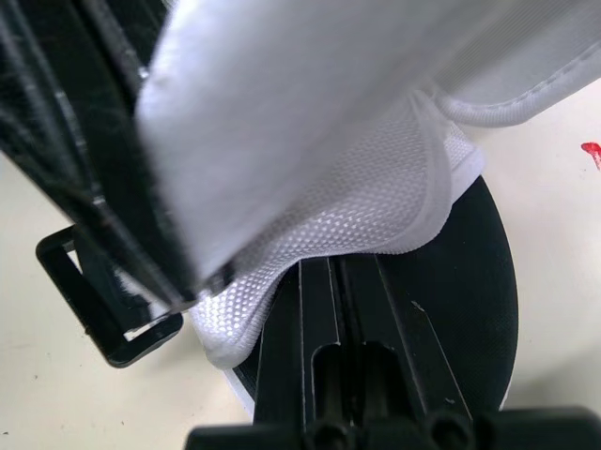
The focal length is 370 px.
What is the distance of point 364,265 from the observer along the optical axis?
7.5cm

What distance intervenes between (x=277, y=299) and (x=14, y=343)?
14.2 centimetres

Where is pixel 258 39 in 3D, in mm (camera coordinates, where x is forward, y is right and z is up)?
(63, -7, 32)

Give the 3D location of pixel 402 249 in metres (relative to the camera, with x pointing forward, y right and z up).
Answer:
(0.086, 0.023, -0.005)

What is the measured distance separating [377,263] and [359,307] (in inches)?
0.53

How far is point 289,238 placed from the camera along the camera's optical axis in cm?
7.3

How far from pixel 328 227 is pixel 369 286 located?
0.01 m

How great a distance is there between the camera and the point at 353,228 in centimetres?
7.5

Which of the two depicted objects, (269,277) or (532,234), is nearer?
(269,277)

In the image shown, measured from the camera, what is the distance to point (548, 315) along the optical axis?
114 millimetres

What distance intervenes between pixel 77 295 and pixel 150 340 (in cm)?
2.1

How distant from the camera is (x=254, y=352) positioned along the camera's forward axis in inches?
3.17

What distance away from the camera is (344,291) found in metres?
0.07

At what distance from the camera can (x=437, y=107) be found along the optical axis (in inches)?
3.93

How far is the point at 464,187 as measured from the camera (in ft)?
0.34

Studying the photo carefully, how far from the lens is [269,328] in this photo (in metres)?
0.07

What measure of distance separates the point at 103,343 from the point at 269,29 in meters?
0.08

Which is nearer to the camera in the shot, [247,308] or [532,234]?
[247,308]

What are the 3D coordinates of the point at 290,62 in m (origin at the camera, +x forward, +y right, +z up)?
(0.066, -0.002, 0.030)

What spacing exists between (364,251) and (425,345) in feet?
0.08
